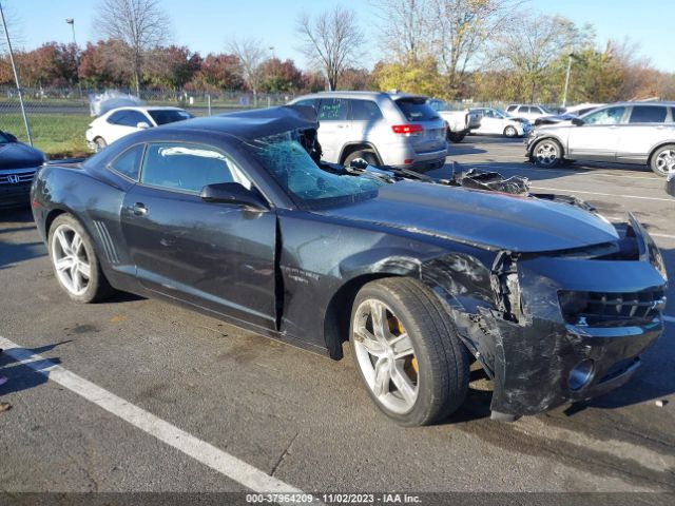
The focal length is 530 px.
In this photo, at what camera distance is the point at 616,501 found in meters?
2.27

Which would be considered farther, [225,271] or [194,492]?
[225,271]

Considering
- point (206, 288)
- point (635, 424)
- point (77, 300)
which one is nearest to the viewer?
point (635, 424)

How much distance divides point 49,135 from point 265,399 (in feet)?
59.8

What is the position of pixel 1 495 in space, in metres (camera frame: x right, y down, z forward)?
(-1.47, 1.06, 2.33)

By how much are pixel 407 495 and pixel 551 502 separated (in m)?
0.61

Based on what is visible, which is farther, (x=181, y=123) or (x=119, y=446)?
(x=181, y=123)

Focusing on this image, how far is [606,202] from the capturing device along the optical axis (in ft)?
29.3

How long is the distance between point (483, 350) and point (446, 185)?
204 cm

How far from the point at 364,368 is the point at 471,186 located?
2.29 metres

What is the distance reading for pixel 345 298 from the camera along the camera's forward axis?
300 centimetres

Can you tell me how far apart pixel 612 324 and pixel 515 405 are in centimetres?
60

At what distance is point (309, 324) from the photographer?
9.88 ft

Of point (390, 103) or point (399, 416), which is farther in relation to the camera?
point (390, 103)

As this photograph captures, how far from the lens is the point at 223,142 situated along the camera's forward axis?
3.47 metres

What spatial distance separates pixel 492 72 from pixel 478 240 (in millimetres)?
43053

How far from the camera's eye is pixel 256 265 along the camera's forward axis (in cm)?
314

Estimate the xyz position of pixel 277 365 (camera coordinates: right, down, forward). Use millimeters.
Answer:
(-385, 725, 3443)

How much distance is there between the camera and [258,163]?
333 cm

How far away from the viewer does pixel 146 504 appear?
7.48 feet

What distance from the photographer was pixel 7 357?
3559mm

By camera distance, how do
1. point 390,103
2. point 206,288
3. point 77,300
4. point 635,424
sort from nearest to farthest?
point 635,424
point 206,288
point 77,300
point 390,103

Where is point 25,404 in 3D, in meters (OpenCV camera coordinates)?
(-1.77, 0.86, 3.02)
